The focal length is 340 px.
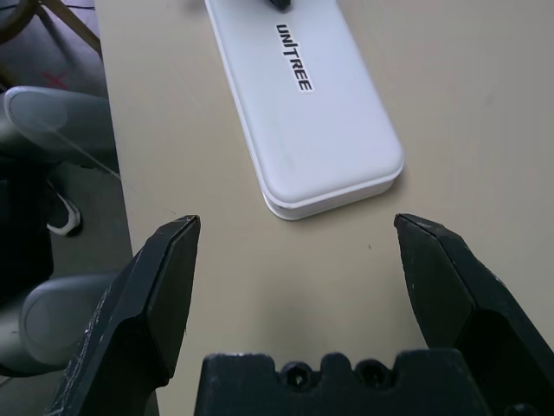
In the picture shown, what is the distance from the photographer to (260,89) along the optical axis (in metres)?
0.214

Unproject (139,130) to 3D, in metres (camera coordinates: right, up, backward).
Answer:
(-0.095, 0.055, -0.244)

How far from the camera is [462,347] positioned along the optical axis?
3.20 inches

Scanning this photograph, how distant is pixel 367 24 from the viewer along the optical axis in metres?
0.251

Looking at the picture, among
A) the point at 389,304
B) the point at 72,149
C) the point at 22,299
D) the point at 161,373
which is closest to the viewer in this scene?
the point at 161,373

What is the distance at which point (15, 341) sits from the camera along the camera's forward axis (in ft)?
1.008

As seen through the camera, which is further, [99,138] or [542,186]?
[99,138]

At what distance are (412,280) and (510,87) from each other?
20.0cm

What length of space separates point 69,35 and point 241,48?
1.361 m

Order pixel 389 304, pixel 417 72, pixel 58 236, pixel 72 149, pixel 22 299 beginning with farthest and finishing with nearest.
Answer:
pixel 58 236 > pixel 72 149 > pixel 22 299 > pixel 417 72 > pixel 389 304

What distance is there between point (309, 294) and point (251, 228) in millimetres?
54

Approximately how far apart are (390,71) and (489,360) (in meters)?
0.213

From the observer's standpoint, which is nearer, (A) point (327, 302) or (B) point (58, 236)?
(A) point (327, 302)

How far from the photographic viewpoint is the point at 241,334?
19.7cm

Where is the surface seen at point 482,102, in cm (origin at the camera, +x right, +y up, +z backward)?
(14.4, 7.1, -22.9)

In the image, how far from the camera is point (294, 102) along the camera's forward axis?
0.210 meters

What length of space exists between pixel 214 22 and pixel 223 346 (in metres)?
0.215

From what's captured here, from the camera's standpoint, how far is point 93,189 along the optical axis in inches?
42.66

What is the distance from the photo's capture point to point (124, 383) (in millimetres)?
74

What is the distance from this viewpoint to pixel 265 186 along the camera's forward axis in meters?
0.201

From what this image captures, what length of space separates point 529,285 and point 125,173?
262 mm

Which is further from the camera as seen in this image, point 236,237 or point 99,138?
point 99,138

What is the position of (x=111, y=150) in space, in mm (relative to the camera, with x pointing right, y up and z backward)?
(-217, 77, -459)
